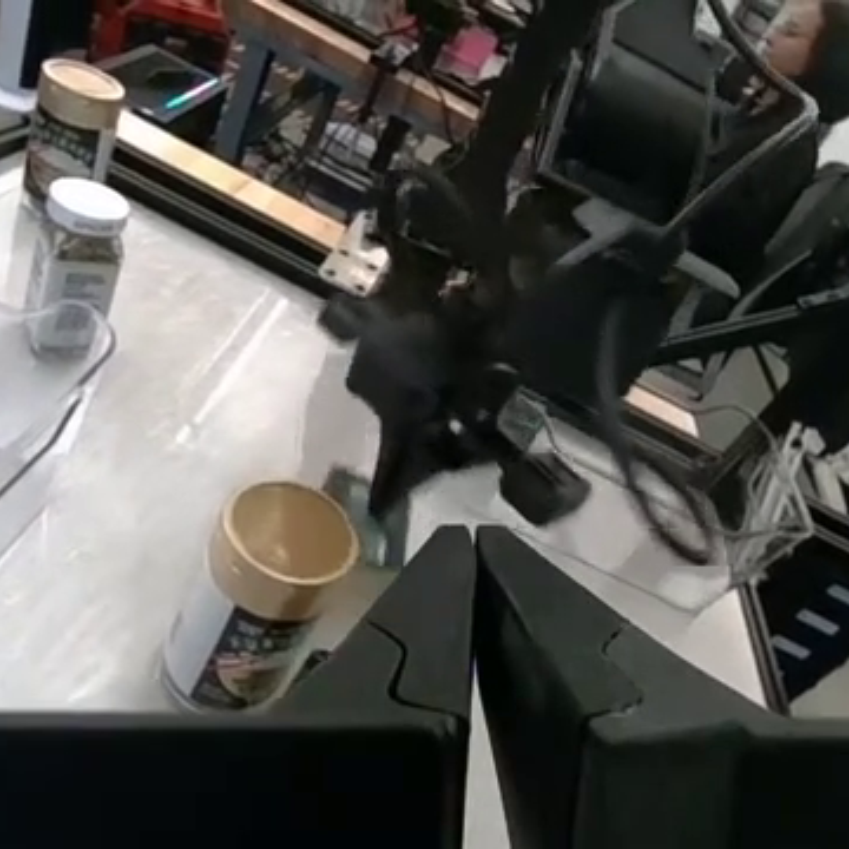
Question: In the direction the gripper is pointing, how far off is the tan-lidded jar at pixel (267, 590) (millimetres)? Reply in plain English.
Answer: The tan-lidded jar at pixel (267, 590) lies ahead of the gripper tips, along the gripper axis, by 164 millimetres.

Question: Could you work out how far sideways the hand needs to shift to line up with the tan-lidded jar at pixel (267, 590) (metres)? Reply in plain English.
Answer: The left/right gap between the gripper fingers and the tan-lidded jar at pixel (267, 590) measures 0.066 metres to the left.

